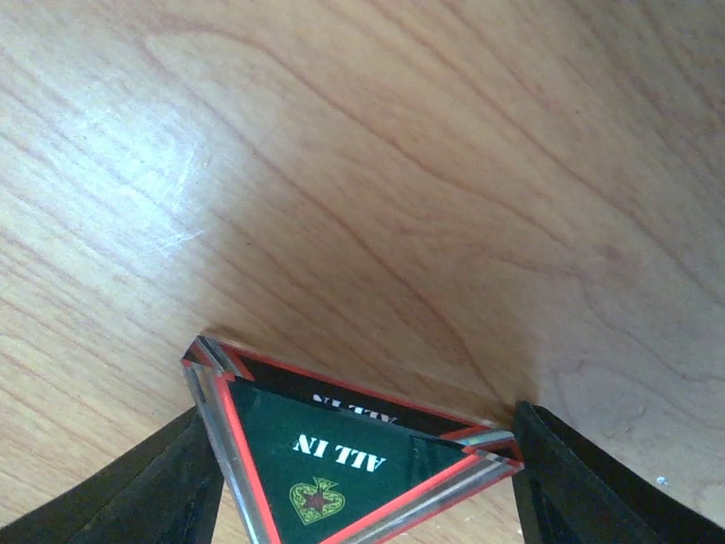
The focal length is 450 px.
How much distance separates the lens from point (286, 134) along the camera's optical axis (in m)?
0.072

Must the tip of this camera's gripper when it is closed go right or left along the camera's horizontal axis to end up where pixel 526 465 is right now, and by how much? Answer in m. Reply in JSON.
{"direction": "right", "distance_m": 0.031}

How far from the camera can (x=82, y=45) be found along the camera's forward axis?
67mm

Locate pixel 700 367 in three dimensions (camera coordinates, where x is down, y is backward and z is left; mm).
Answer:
(20, -89, -69)

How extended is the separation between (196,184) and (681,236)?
8.6 centimetres

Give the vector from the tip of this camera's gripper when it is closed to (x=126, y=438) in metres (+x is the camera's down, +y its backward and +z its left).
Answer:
(0.003, -0.003, 0.054)

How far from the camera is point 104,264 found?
82 millimetres

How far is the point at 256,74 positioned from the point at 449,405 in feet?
0.239

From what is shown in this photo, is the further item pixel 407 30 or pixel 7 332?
pixel 7 332

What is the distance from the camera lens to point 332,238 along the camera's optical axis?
0.079 meters

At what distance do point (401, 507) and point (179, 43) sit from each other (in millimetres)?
96

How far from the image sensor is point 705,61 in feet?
0.221

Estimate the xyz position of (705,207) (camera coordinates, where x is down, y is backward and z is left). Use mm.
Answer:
(-11, -76, -59)

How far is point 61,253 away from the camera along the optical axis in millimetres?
81

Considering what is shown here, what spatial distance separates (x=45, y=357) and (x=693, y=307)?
0.422ft

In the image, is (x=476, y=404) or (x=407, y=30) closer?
(x=407, y=30)

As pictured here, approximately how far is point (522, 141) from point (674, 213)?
3.1 cm

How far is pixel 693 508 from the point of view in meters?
0.105

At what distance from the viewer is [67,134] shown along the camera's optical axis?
7.2 centimetres

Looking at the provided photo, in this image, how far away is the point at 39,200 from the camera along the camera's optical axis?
0.077m

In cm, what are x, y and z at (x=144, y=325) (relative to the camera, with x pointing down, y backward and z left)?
(1.1, -8.6, 4.3)

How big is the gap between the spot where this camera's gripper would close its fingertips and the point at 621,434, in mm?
56

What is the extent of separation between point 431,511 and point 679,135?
8.5 centimetres
